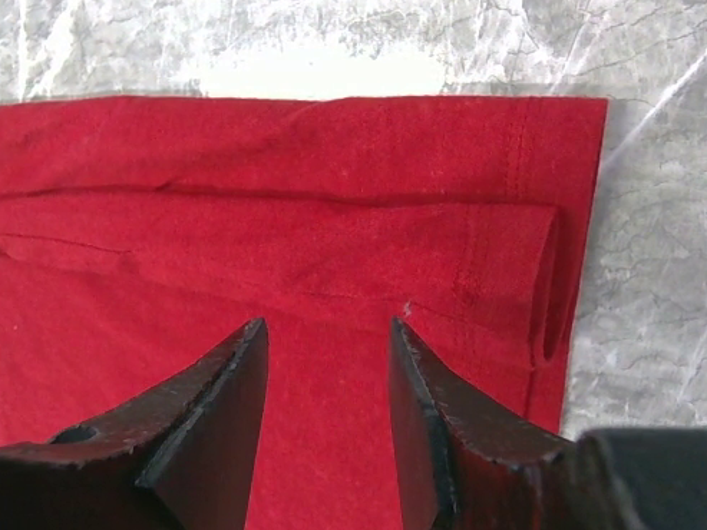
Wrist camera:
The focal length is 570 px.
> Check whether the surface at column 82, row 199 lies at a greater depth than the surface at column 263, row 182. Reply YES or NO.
YES
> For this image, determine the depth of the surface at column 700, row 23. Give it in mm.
149 mm
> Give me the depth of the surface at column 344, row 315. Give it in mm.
201 mm
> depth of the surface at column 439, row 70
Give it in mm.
182 mm
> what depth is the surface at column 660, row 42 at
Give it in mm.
154 mm
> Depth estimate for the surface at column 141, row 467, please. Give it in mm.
62 mm
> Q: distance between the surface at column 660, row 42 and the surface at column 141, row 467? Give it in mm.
165 mm
